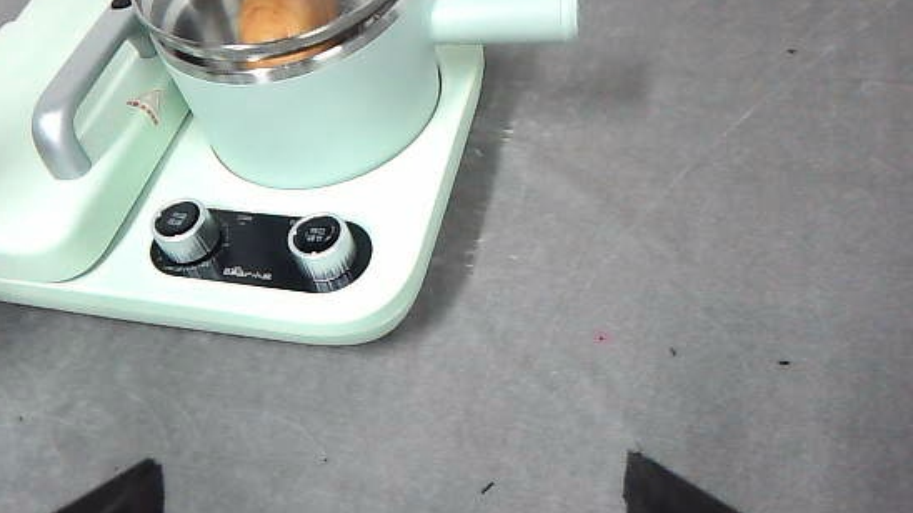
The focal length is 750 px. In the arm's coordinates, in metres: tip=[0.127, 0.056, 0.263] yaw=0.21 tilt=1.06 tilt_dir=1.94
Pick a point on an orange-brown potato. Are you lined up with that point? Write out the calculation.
Orange-brown potato: pixel (289, 4)
Going straight down, the gripper lands: below the image
Error right in the image ≈ -0.085 m
Error up in the image ≈ 0.330 m
Image right, in the arm's axes = (cos(yaw), sin(yaw)) = (cos(0.21), sin(0.21)) = (0.978, 0.208)
Image up, in the arm's axes = (-sin(yaw), cos(yaw)) = (-0.208, 0.978)
Move = error right × image right + error up × image up = -0.085 × (0.978, 0.208) + 0.330 × (-0.208, 0.978) = (-0.152, 0.305) m
Goal = tip + move = (0.127, 0.056) + (-0.152, 0.305) = (-0.025, 0.361) m
Length of the move = √((-0.152)² + 0.305²) = 0.341 m
Lined up (within 0.02 m)? 0.341 ≥ 0.02, so no
